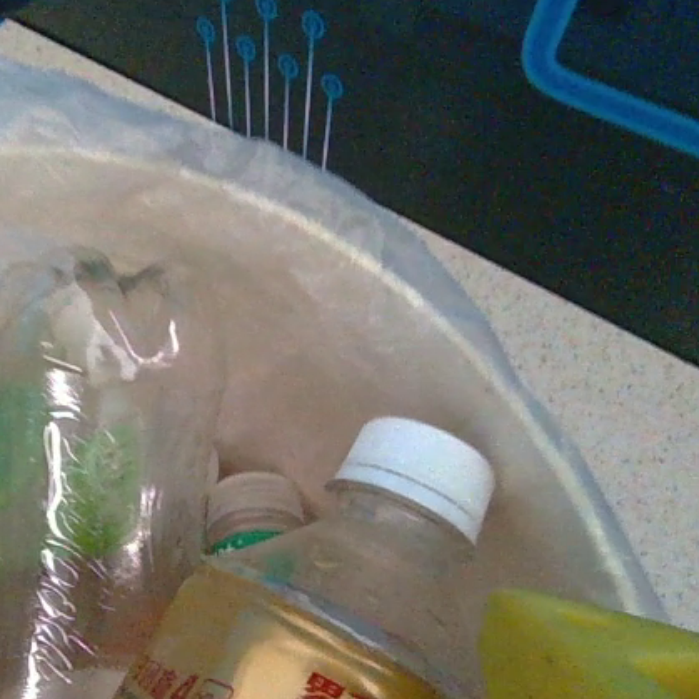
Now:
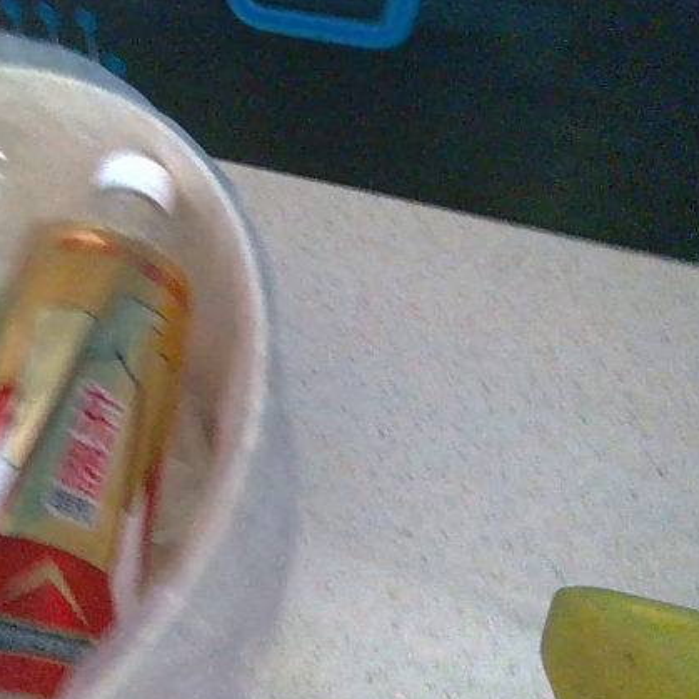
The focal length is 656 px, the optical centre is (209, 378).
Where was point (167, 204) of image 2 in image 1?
[470, 526]
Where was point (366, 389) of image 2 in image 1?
hidden
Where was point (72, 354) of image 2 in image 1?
out of view
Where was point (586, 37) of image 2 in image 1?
out of view
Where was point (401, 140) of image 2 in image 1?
[688, 281]
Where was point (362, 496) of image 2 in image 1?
out of view
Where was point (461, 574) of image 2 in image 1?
out of view
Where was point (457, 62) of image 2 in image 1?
out of view
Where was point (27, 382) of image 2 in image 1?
out of view
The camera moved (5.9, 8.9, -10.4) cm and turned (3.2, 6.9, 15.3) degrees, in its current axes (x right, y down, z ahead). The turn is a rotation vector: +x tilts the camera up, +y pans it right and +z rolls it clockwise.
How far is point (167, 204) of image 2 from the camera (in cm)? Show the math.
In image 1: (470, 526)
Lens distortion: small
With the camera's turn undone = (470, 526) rotated by (-3.2, -6.9, -15.3) degrees = (419, 495)
Disparity in y = 495 - 204 = 291 px
Pixels from centre = 495 - 378 = 117 px
Depth = (focal length × move down - pixels from centre × move ahead) / disparity = (656 × 8.9 - 117 × (-10.4)) / 291 = (5838.4 - (-1216.8)) / 291 = 7055.2 / 291 = 24.2 cm
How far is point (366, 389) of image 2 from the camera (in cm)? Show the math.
In image 1: hidden, so can't triangulate
Depth by eye ≈ 49.8 cm
